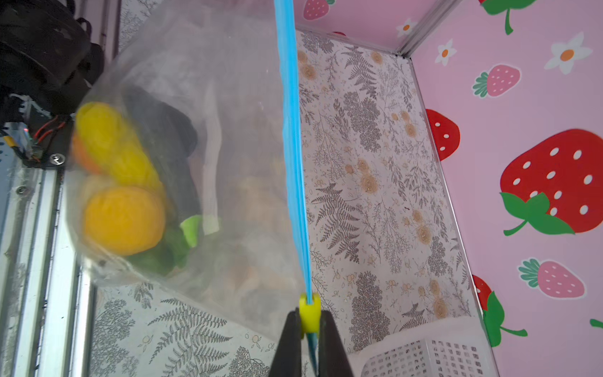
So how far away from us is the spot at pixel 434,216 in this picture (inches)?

22.7 inches

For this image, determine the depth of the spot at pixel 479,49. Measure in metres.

0.570 metres

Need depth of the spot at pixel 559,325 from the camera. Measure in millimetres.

441 millimetres

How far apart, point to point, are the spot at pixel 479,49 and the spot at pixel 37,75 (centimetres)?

80.5 centimetres

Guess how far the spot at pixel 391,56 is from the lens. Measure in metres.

0.698 metres

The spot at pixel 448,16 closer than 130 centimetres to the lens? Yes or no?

Yes

